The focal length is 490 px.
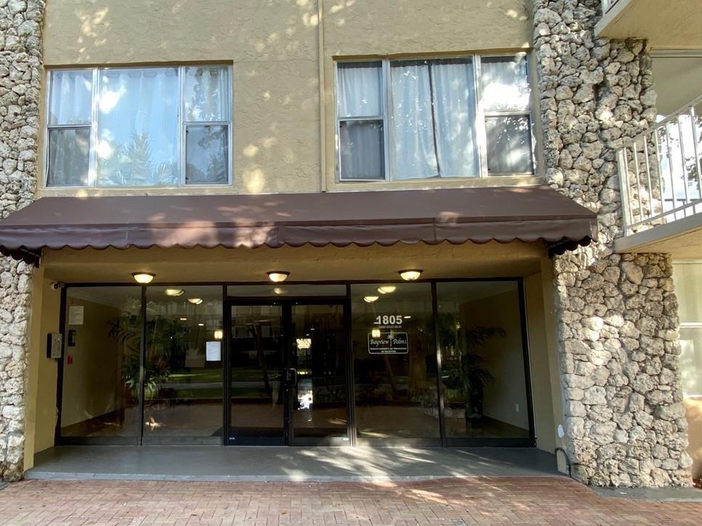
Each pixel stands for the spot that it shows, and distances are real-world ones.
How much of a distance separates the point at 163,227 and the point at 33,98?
11.4ft

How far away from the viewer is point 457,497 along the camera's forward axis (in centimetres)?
617

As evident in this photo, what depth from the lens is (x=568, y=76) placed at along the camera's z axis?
798 centimetres

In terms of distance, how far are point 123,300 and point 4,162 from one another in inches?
119

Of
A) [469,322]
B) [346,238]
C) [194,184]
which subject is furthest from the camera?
[469,322]

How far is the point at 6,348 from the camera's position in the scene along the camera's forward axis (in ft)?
20.8

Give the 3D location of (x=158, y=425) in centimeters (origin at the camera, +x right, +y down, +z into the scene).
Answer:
(-355, 299, 836)

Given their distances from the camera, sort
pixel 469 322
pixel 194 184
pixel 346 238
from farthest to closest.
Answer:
pixel 469 322 → pixel 194 184 → pixel 346 238

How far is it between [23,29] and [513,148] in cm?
783

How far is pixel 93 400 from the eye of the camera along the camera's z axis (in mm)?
8374

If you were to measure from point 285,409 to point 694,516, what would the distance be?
566cm

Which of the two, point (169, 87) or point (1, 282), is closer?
point (1, 282)

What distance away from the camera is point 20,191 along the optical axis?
6.85m

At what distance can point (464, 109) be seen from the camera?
8160 mm

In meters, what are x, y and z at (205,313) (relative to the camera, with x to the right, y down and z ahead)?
(-2.75, 0.95, 8.79)

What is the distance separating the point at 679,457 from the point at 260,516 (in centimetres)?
561

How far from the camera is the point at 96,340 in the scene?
8480 mm

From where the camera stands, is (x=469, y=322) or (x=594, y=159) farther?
(x=469, y=322)

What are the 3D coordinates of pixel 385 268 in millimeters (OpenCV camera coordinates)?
(469, 121, 8062)

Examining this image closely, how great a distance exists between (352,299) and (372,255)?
1865 millimetres

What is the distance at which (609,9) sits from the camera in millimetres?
7790

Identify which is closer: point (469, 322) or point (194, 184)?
point (194, 184)

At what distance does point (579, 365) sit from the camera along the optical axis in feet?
23.7
